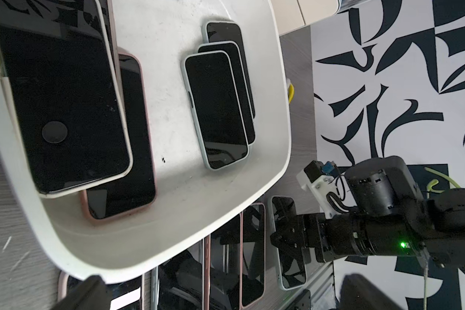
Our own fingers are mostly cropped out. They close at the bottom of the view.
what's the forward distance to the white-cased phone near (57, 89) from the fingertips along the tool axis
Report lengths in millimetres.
approx. 119 mm
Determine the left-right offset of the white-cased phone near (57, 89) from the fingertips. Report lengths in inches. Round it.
left by 5 in
